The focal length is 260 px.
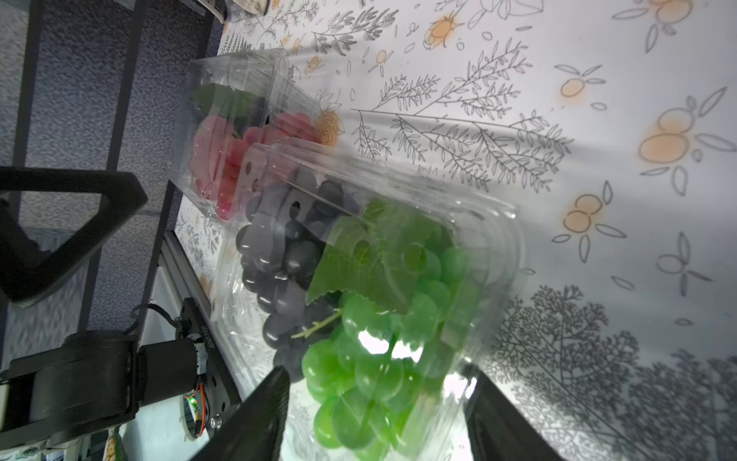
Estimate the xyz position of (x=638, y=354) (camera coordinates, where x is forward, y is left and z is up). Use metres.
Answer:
(0.099, -0.102, -0.043)

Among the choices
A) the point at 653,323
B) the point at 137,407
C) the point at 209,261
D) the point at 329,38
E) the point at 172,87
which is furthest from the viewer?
the point at 172,87

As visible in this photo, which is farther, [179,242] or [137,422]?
[137,422]

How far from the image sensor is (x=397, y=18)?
19.1 cm

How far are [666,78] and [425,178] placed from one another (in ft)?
0.347

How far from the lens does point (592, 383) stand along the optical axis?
4.17 inches

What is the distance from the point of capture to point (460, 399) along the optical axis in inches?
3.05

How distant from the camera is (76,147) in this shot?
1.330ft

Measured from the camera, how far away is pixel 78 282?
1.535ft

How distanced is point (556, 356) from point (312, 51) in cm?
29.5

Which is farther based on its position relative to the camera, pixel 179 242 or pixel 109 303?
pixel 109 303

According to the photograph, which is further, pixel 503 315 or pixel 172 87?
pixel 172 87

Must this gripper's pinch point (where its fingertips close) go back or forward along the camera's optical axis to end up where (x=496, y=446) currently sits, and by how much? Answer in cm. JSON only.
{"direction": "back", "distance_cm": 3.3}

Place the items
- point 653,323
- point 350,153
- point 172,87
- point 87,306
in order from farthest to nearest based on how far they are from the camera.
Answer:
point 87,306, point 172,87, point 350,153, point 653,323

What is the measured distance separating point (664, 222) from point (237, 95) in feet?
0.900

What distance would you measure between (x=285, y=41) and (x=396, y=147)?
216 mm

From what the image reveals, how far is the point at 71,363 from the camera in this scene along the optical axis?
0.777 ft

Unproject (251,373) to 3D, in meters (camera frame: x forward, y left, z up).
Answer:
(0.273, 0.127, -0.139)

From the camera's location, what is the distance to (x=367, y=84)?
0.668 feet

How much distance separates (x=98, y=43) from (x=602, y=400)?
65.5cm

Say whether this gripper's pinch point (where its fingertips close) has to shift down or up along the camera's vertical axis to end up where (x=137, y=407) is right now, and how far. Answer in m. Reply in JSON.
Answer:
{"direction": "down", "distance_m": 0.123}

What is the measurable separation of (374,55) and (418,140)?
8.5 centimetres

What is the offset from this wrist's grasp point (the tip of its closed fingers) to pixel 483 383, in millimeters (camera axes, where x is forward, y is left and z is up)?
(-19, -32, 9)

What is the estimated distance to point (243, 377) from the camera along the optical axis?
0.282 m

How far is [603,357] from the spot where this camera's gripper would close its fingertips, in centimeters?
9.4

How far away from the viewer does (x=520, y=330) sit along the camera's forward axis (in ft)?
0.406

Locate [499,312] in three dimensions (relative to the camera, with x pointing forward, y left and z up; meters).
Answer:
(0.128, -0.063, -0.037)
